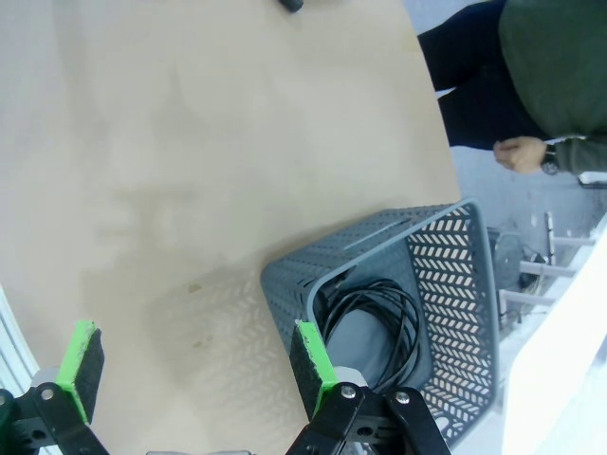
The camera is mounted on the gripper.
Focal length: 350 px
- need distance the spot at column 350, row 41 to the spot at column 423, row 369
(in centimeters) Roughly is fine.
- 41 centimeters.
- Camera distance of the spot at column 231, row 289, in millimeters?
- 340 millimeters.
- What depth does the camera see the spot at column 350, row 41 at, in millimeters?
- 339 millimeters.
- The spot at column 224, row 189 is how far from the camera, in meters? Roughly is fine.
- 0.34 meters.
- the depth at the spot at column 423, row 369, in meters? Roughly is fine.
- 0.41 meters.
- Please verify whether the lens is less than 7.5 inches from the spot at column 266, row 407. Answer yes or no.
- No.
